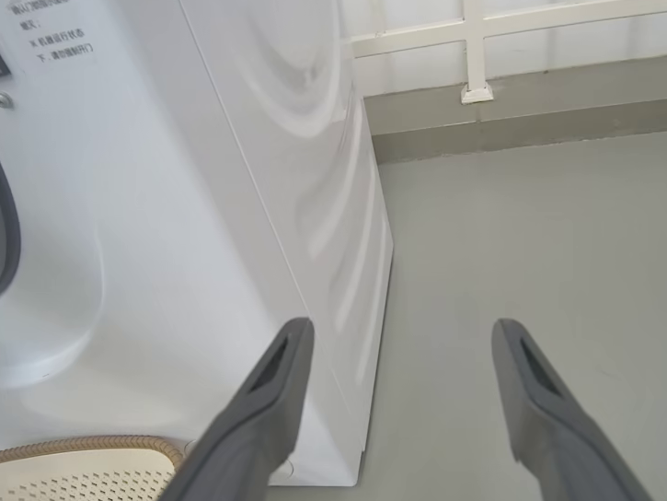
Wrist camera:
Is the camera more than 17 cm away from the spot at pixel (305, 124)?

Yep

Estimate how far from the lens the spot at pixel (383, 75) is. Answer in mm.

Looks like 1052 mm.

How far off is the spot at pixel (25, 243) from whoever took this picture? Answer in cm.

Close to 32.4 cm.

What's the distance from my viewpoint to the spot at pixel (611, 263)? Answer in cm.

It's roughly 60.4 cm from the lens.

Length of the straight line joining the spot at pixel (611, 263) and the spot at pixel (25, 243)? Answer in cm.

About 66.4 cm, straight-line.

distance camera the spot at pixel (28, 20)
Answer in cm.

I'd say 20.2 cm.

